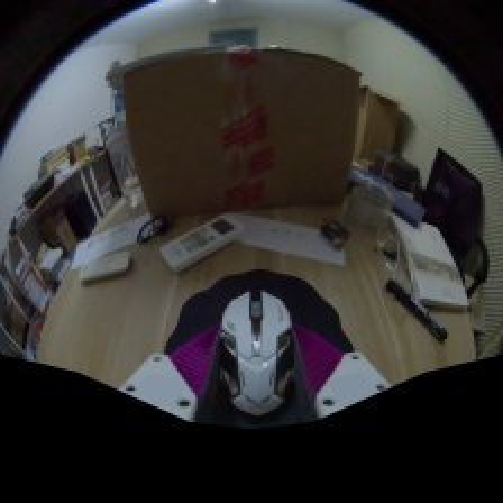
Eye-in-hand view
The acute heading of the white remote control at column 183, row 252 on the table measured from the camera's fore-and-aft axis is 52 degrees.
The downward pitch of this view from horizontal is 44 degrees.
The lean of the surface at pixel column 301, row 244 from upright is 88 degrees.
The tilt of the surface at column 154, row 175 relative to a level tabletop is 89 degrees.
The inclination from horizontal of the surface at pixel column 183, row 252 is 3 degrees.
